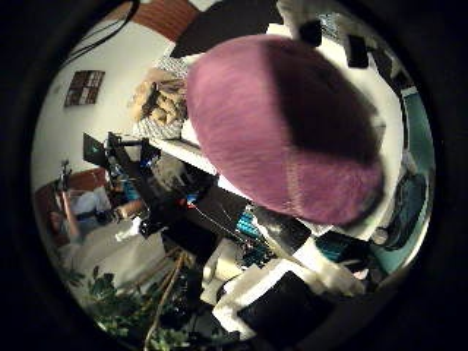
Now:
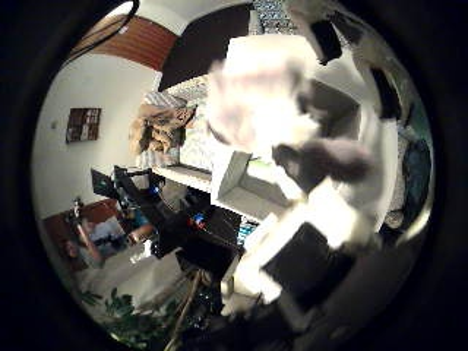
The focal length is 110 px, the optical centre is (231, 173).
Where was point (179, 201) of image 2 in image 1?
[173, 178]
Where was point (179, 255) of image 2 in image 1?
[164, 234]
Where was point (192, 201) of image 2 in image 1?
[187, 179]
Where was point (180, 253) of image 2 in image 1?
[166, 232]
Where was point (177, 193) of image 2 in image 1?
[172, 169]
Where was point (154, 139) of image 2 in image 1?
[158, 107]
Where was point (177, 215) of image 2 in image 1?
[169, 193]
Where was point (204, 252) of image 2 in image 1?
[190, 233]
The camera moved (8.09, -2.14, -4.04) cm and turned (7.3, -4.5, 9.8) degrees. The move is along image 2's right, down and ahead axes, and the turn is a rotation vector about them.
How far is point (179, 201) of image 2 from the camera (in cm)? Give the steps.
Same point in image 1: (173, 178)
Lens distortion: too large to triangulate
Estimated depth: about 112.5 cm
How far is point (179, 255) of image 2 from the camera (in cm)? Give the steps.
Same point in image 1: (164, 234)
Lens distortion: too large to triangulate
Estimated depth: about 111.0 cm
